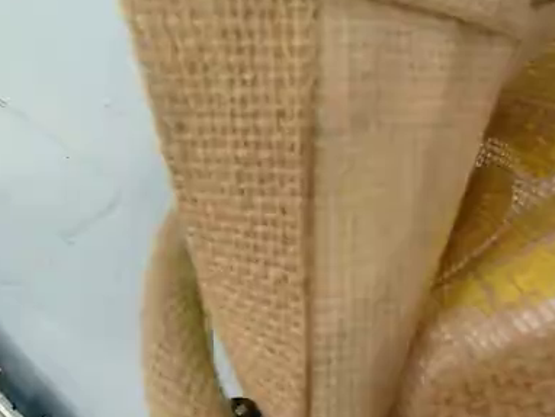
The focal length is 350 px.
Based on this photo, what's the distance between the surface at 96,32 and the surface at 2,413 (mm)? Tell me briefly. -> Around 423 mm.
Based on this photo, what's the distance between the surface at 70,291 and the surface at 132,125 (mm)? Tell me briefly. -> Around 213 mm.
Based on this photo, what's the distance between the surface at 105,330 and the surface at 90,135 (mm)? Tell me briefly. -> Around 226 mm.
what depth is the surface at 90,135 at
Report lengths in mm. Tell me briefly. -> Its depth is about 380 mm.
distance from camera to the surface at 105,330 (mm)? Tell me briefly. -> 437 mm or so.
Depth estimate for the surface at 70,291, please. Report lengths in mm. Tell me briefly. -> About 432 mm from the camera.
